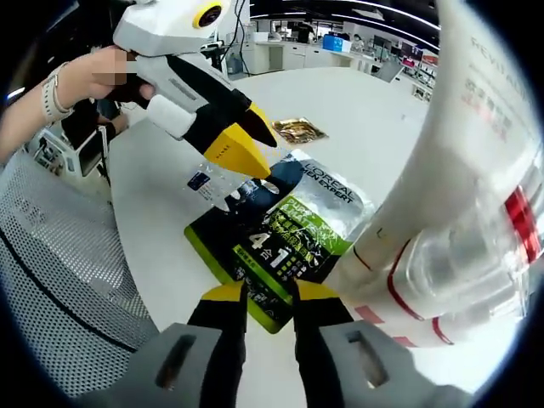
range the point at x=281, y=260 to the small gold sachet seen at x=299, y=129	19.4cm.
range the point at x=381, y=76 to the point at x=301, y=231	214.3cm.
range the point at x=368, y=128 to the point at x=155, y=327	38.7cm.
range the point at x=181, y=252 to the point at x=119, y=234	9.0cm.
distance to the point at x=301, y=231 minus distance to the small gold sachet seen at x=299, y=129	-10.2cm.
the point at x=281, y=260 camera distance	13.0cm.
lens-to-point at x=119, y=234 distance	14.2cm.
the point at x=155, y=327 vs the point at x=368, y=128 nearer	The point at x=155, y=327.
